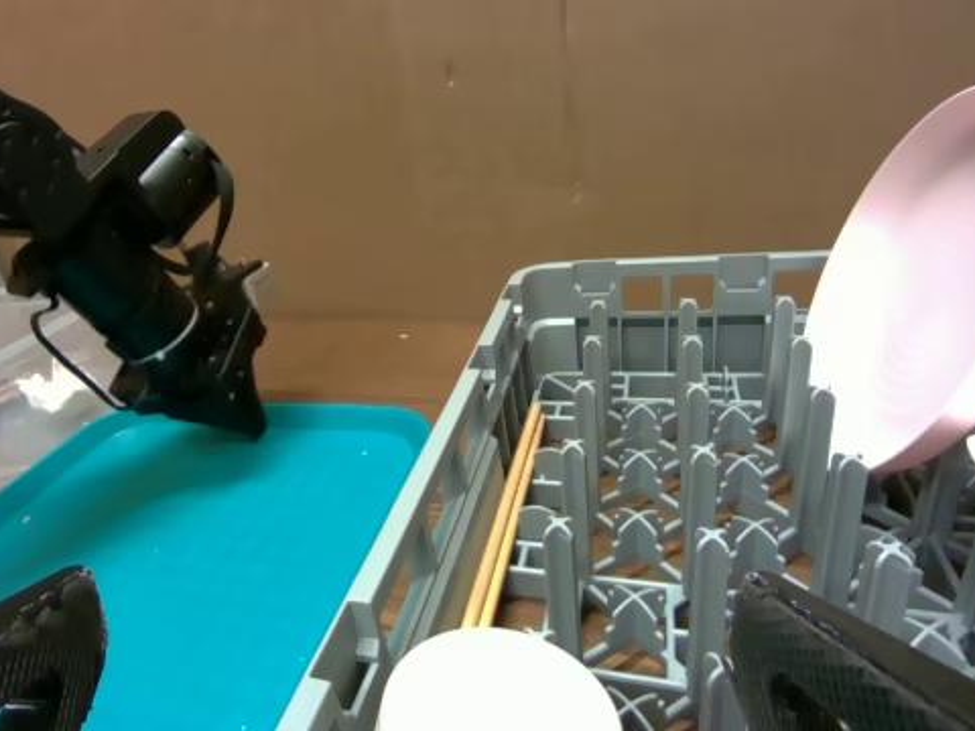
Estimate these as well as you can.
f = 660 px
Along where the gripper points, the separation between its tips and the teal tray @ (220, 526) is 26.6 cm.
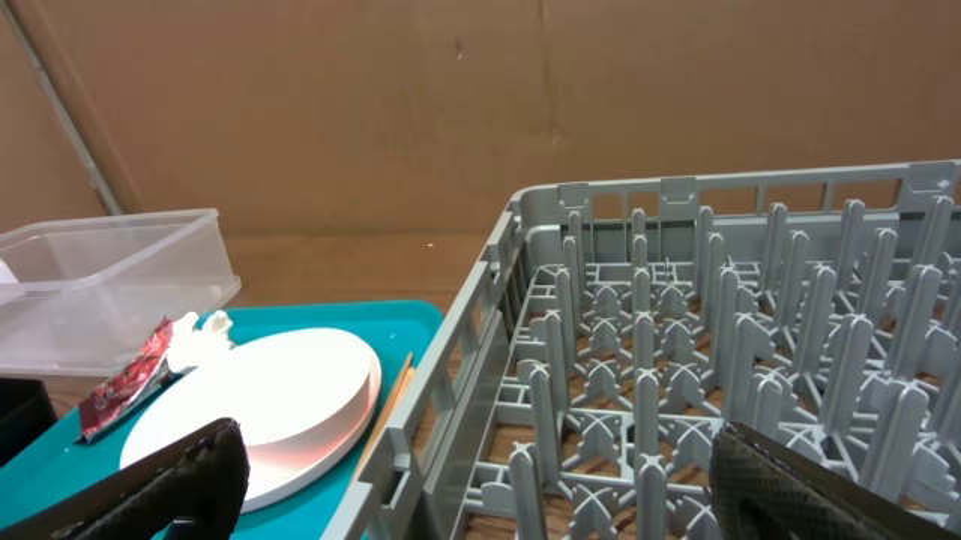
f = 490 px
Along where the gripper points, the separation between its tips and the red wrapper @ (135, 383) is 26.6 cm.
